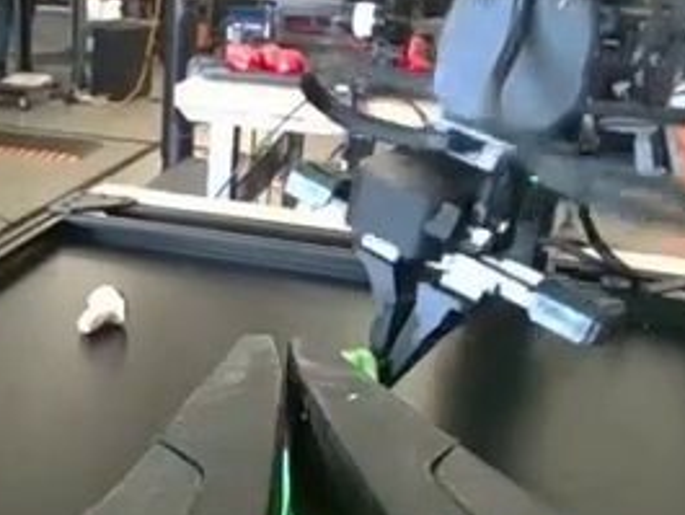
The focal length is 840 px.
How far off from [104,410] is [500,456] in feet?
0.664

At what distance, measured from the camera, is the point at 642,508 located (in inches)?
16.18

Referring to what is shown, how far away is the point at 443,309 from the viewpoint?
42.7cm

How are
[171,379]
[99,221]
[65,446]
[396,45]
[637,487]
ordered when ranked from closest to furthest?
[65,446]
[637,487]
[171,379]
[99,221]
[396,45]

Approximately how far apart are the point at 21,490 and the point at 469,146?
250 mm

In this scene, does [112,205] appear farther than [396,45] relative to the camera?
No

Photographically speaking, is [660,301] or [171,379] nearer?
[171,379]

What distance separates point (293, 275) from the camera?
65.1 centimetres

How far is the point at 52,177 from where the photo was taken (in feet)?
12.594

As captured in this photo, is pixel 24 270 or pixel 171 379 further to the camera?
pixel 24 270

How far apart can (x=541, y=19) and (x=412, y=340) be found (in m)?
0.175

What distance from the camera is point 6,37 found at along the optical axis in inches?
181.25

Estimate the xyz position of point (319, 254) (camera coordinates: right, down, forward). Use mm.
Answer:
(-21, -2, 662)

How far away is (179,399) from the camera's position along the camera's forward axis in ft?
1.473

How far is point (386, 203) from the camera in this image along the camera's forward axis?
392 mm

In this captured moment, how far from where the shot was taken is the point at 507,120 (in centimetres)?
35.2

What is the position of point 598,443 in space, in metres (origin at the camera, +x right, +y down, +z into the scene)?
(0.131, 0.097, 0.464)

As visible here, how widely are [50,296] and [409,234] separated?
0.287m

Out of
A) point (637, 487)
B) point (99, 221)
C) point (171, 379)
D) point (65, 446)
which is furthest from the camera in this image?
point (99, 221)

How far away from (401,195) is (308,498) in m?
0.305

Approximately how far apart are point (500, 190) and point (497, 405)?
15.2 centimetres

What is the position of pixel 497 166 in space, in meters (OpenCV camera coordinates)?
(0.067, -0.040, 0.384)

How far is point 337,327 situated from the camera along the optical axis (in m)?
0.568
